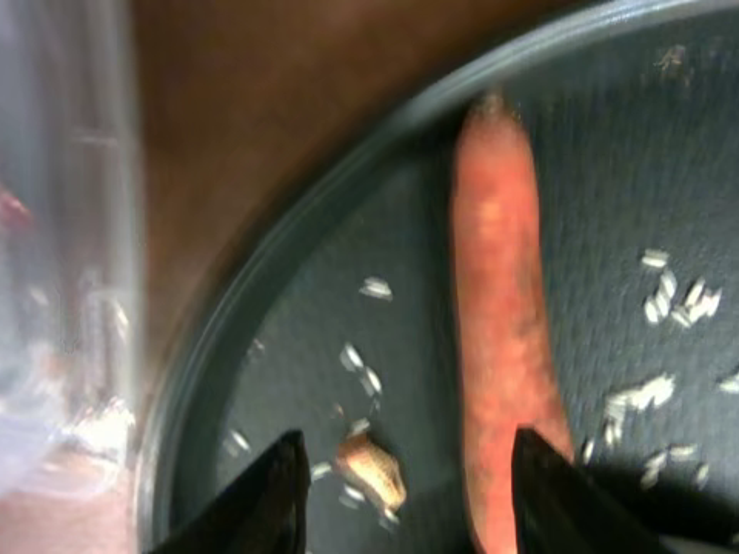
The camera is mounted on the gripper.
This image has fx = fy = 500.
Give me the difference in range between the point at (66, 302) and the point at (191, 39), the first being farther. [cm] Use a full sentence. In this image, the point at (66, 302) is behind the point at (191, 39) by roughly 2.6 cm.
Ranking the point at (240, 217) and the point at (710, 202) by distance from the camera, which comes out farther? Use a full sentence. Of the point at (240, 217) and the point at (710, 202), the one sitting further away is the point at (240, 217).
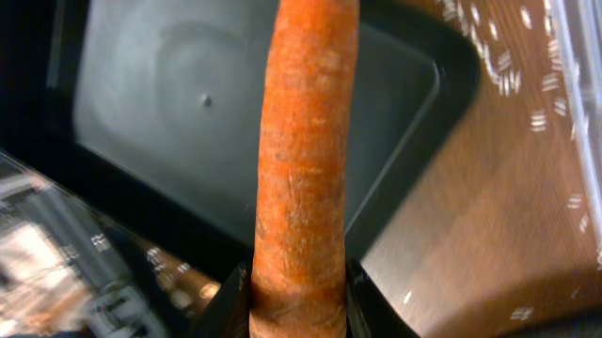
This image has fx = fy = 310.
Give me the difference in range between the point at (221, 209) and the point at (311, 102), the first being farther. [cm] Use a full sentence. In this image, the point at (221, 209) is behind the point at (311, 102) by roughly 14.7 cm.
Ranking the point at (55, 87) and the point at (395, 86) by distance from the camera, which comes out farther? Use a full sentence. Of the point at (55, 87) and the point at (395, 86), the one sitting further away is the point at (55, 87).
